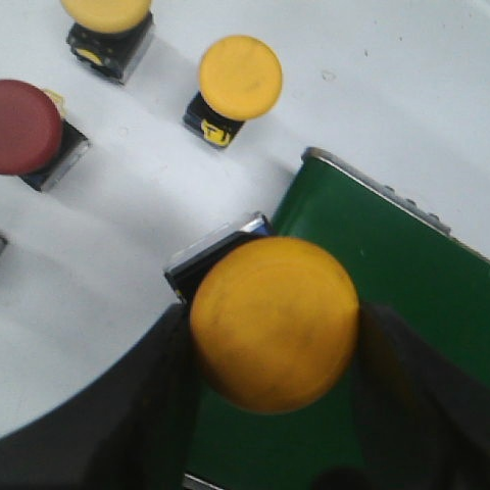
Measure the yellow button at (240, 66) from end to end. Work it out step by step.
Actual size ≈ 3.7 cm
Opposite edges: (240, 36), (240, 120)
Apparent size = 120 - 36 = 84 px
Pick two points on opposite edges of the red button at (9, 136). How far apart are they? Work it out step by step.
Actual size ≈ 3.7 cm
Opposite edges: (9, 80), (9, 174)
Apparent size = 174 - 80 = 94 px
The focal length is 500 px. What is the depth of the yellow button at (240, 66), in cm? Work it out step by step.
Depth = focal length · actual size / apparent size = 500 · 3.7 / 84 = 22.0 cm
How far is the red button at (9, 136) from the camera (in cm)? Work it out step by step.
Depth = focal length · actual size / apparent size = 500 · 3.7 / 94 = 19.7 cm
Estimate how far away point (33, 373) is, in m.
0.264
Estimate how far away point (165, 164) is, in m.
0.284
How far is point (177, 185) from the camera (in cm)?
28.5
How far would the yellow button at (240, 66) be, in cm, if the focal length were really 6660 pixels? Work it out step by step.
Depth = focal length · actual size / apparent size = 6660 · 3.7 / 84 = 293.4 cm
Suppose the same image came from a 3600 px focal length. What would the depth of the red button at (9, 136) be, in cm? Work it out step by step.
Depth = focal length · actual size / apparent size = 3600 · 3.7 / 94 = 141.7 cm
